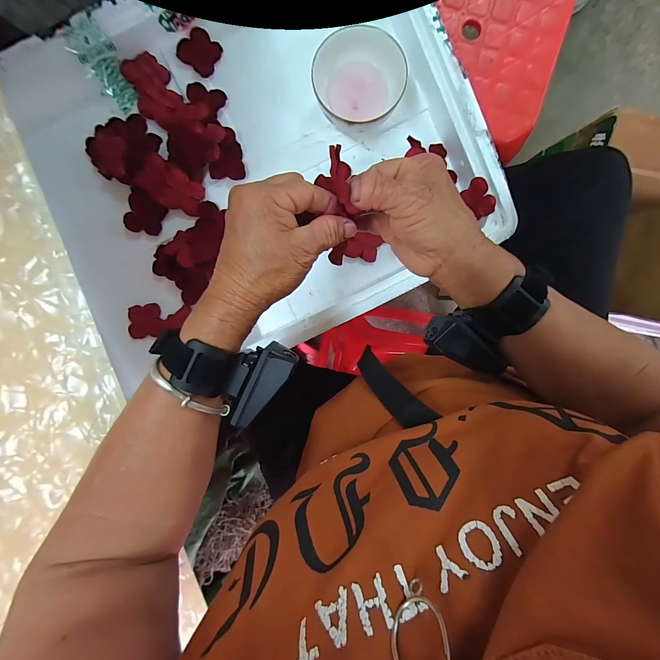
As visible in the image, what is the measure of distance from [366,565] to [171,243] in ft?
1.372

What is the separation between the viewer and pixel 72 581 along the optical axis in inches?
6.51

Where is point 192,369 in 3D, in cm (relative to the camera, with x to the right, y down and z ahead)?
(-9.3, 2.7, 20.4)

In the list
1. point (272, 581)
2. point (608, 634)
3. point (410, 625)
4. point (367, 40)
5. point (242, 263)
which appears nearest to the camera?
point (608, 634)

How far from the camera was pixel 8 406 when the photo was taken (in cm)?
24.5

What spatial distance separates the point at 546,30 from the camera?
0.436 m

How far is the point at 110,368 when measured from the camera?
0.807 ft

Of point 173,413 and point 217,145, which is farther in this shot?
point 217,145

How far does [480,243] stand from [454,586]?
202 millimetres

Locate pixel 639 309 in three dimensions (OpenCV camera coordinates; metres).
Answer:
(0.650, -0.044, 0.635)

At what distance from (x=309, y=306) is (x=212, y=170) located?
0.225m

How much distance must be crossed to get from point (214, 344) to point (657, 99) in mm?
1319

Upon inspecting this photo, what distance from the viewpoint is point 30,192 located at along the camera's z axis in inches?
9.15

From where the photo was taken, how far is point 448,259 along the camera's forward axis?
0.224 meters

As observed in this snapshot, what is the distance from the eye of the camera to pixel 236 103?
0.411 m

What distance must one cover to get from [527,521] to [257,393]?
0.179 m

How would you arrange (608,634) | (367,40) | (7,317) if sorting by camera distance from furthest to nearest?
(367,40), (7,317), (608,634)

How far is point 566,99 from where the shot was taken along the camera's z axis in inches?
30.90

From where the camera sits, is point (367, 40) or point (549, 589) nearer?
point (549, 589)

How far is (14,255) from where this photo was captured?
236 millimetres

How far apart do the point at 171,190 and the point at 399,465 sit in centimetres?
42.3

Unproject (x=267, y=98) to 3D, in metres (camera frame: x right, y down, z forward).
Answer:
(-0.086, -0.315, 0.413)

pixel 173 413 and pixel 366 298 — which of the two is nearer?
pixel 173 413
